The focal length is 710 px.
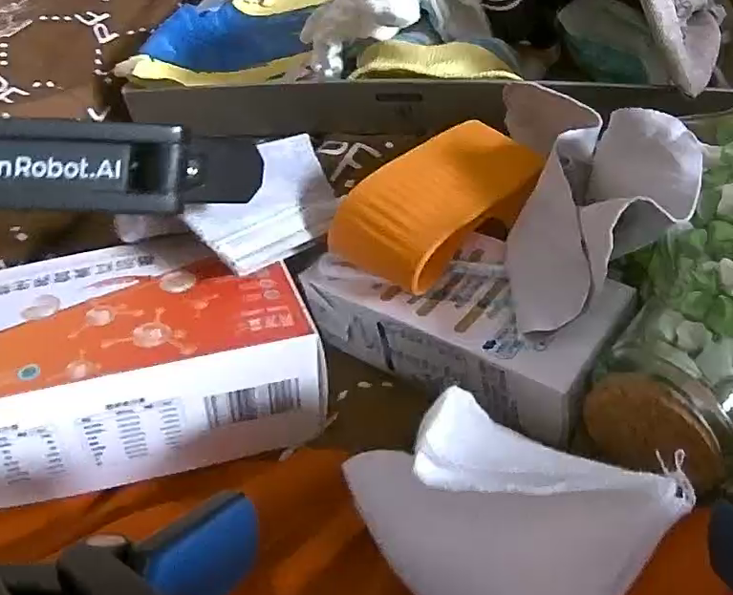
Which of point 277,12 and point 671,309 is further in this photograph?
point 277,12

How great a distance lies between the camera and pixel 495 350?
22.1cm

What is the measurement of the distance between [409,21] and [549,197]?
13.8cm

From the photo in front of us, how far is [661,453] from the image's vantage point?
180 mm

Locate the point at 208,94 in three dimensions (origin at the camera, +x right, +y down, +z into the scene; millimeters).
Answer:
(-89, -111, 374)

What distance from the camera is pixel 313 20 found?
37.9cm

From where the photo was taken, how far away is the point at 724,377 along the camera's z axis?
0.18m

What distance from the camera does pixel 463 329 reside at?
230mm

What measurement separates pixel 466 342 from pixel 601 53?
0.21 meters

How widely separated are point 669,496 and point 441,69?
25.9 cm

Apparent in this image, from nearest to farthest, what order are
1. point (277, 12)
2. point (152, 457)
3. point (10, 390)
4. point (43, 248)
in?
point (10, 390) < point (152, 457) < point (43, 248) < point (277, 12)

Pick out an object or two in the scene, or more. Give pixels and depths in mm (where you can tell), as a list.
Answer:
- crumpled grey cloth [599, 209]: 208 mm
- folded white cloth [523, 553]: 143 mm
- tray [332, 109]: 364 mm
- orange fabric band [427, 209]
- orange box [121, 352]: 205 mm
- white box [475, 343]: 224 mm

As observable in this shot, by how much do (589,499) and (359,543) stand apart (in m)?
0.08

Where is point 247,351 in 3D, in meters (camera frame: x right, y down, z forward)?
(-0.036, 0.016, 0.210)

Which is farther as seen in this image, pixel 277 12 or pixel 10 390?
pixel 277 12

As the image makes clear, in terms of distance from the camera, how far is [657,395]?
0.577 feet

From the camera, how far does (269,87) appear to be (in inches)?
14.34

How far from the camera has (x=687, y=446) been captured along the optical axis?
171 millimetres
